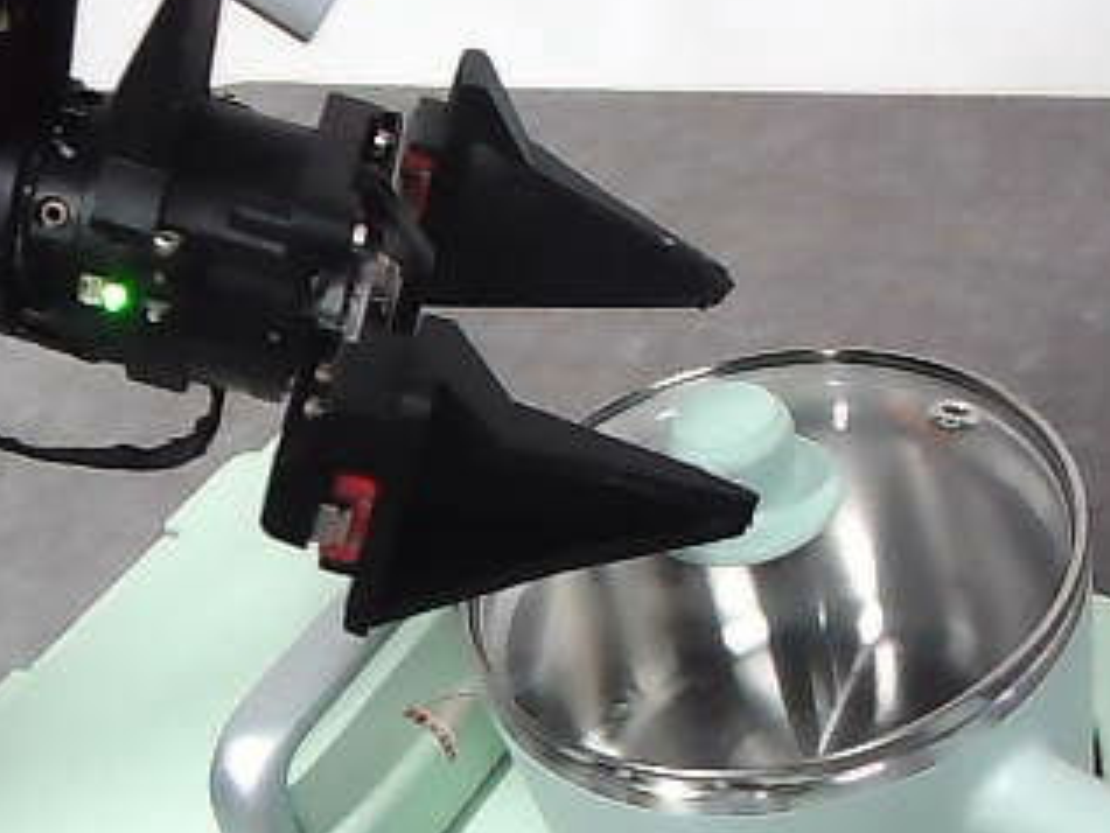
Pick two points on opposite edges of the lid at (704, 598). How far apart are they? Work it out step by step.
True size ~ 15.1 cm
Edge pixels: (482, 660), (1079, 494)
Size in pixels = sqrt((1079 - 482)**2 + (660 - 494)**2) = 620 px
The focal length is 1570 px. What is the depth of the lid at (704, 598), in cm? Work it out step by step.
Depth = focal length * true size / size in pixels = 1570 * 15.1 / 620 = 38.2 cm
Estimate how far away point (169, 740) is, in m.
0.50
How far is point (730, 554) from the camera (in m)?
0.38
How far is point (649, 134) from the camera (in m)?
0.89
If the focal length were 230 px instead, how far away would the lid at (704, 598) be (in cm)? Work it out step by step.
Depth = focal length * true size / size in pixels = 230 * 15.1 / 620 = 5.6 cm
